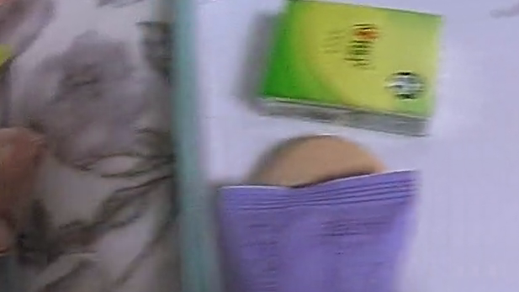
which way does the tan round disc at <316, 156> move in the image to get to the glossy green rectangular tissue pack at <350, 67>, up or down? up
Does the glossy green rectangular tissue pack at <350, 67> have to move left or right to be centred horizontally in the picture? left
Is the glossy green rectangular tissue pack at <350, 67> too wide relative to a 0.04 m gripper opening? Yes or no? Yes
